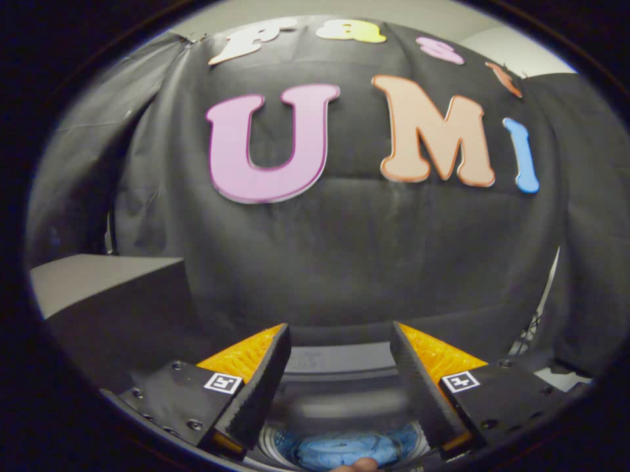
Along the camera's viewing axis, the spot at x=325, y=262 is 43 centimeters out.
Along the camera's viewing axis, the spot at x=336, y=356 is 29 centimeters out.
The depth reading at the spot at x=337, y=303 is 45 centimeters.
